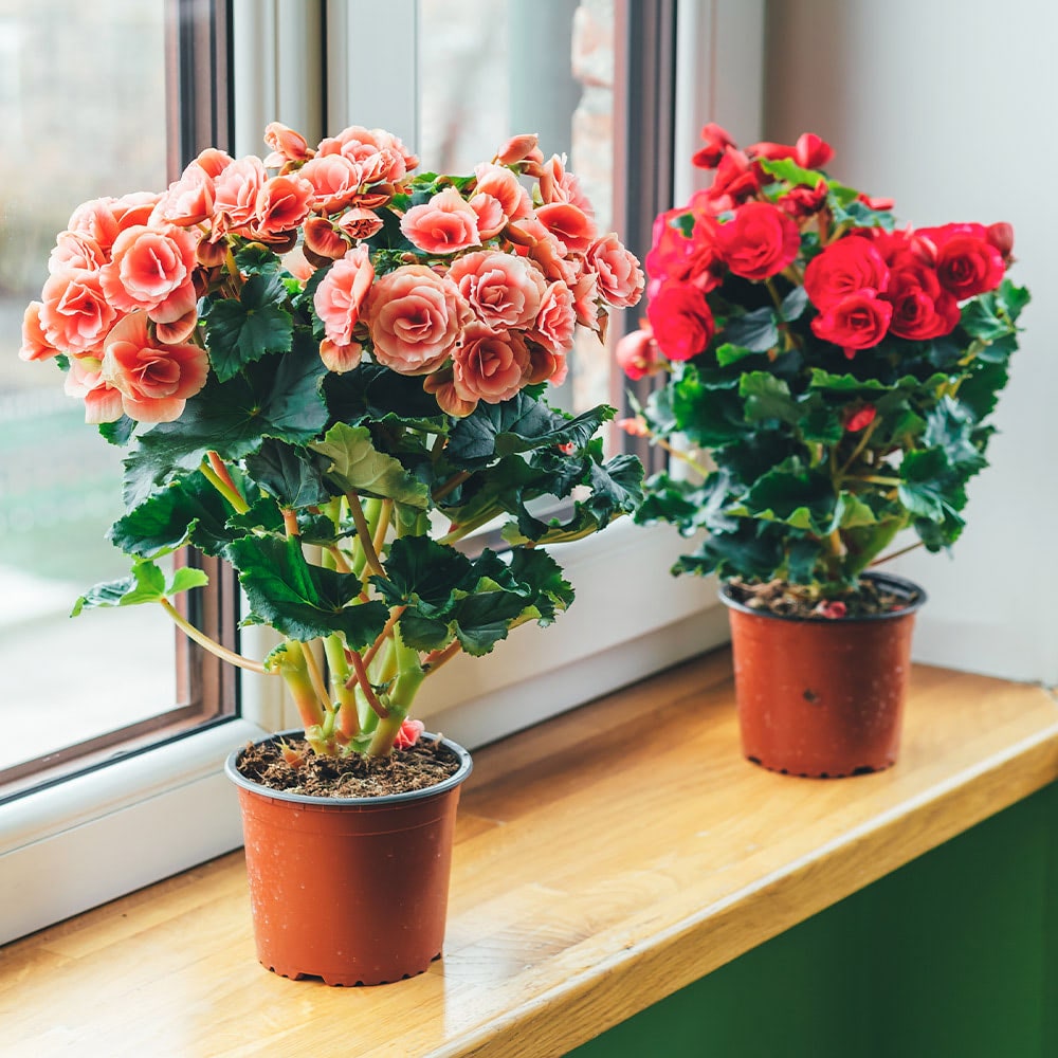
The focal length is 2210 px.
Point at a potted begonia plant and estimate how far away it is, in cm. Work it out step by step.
Position in the image: (344, 473)
Edge pixels: (331, 137), (369, 981)
Span in the image = sqrt((369 - 331)**2 + (981 - 137)**2) = 845 px
Real span ~ 39.7 cm
Depth = focal length * real span / span in the image = 2210 * 39.7 / 845 = 103.8 cm
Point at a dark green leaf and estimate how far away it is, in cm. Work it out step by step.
Position in the image: (235, 418)
Edge pixels: (125, 477), (326, 369)
Span in the image = sqrt((326 - 125)**2 + (477 - 369)**2) = 228 px
Real span ~ 10.4 cm
Depth = focal length * real span / span in the image = 2210 * 10.4 / 228 = 100.8 cm
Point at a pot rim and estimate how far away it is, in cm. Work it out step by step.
Position in the image: (349, 800)
Edge pixels: (224, 772), (466, 777)
Span in the image = sqrt((466 - 224)**2 + (777 - 772)**2) = 242 px
Real span ~ 11.9 cm
Depth = focal length * real span / span in the image = 2210 * 11.9 / 242 = 108.7 cm
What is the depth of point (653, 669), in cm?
168.0
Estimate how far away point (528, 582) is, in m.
1.079
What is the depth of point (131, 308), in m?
0.988
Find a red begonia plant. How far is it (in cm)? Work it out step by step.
Position in the image: (817, 366)
Edge pixels: (807, 134), (823, 598)
Span in the image = sqrt((823 - 807)**2 + (598 - 134)**2) = 464 px
Real span ~ 28.5 cm
Depth = focal length * real span / span in the image = 2210 * 28.5 / 464 = 135.7 cm
